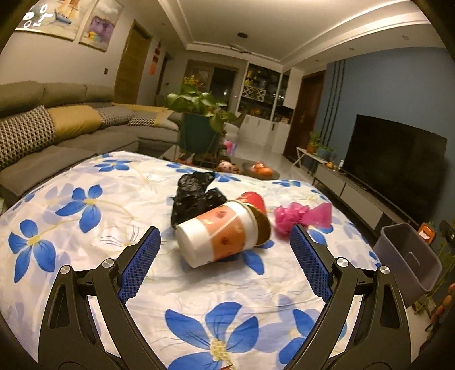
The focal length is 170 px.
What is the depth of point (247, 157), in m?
3.20
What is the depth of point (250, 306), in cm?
15.1
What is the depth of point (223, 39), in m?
3.23
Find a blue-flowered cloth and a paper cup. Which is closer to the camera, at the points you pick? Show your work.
Blue-flowered cloth: at (245, 311), depth: about 14.2 cm
Paper cup: at (226, 230), depth: about 18.1 cm
Compare the depths: 14.2 < 18.1
Closer: blue-flowered cloth
